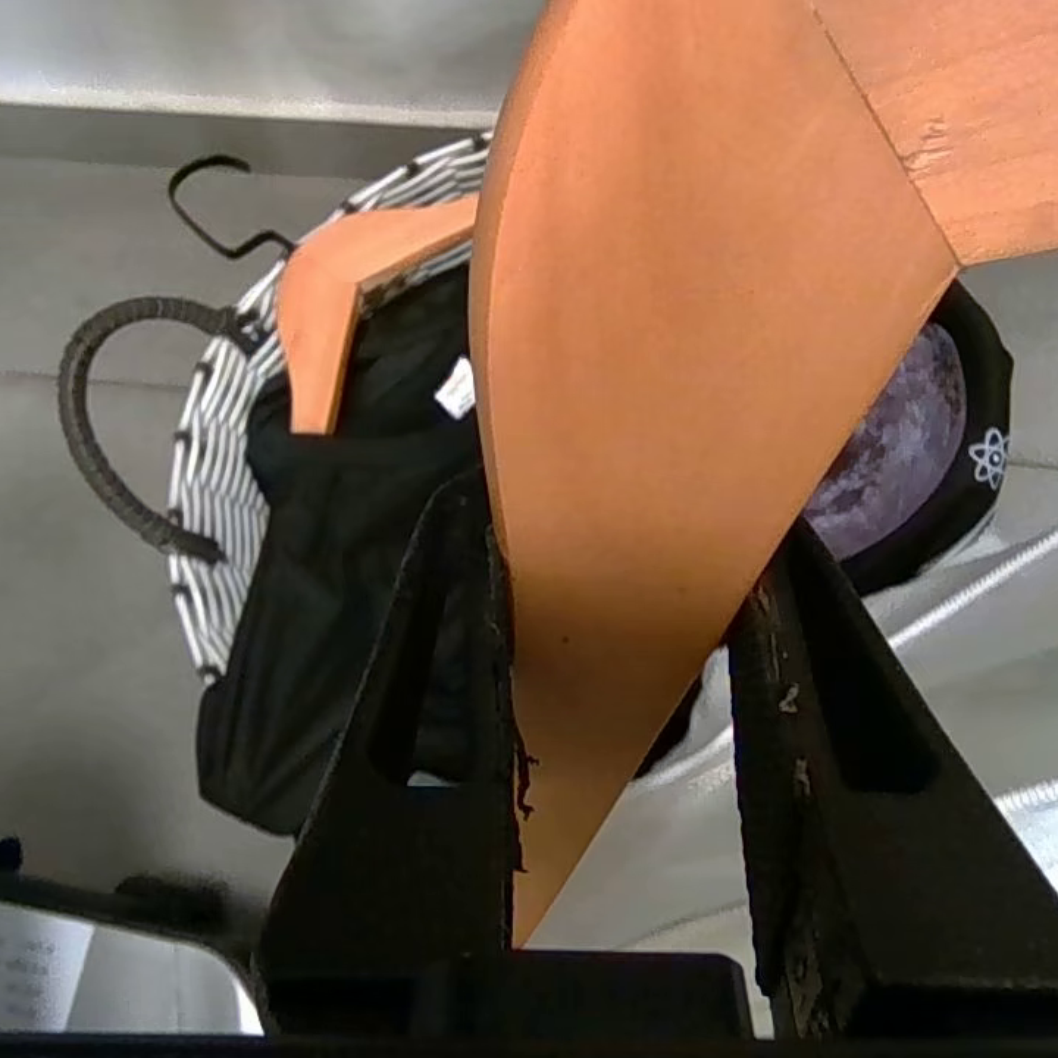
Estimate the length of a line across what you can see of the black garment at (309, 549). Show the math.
Real size ~ 26.5 cm
Endpoints: (200, 772), (445, 275)
Size in the image = sqrt((445 - 200)**2 + (772 - 275)**2) = 554 px
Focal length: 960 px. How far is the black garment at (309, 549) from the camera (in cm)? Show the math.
Depth = focal length * real size / size in the image = 960 * 26.5 / 554 = 45.9 cm
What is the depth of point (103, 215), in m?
0.925
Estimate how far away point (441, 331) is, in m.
0.481
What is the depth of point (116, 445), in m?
0.842
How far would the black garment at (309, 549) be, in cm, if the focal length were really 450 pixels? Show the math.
Depth = focal length * real size / size in the image = 450 * 26.5 / 554 = 21.5 cm
